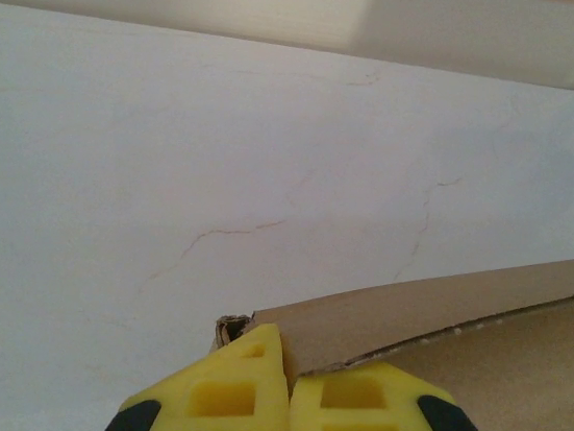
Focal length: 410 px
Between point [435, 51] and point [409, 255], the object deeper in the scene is point [435, 51].
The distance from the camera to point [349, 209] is 37 cm.
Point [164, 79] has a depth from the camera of 41 cm.
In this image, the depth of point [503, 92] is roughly 60 cm.
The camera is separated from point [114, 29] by 44 cm.
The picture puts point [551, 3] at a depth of 57 cm.
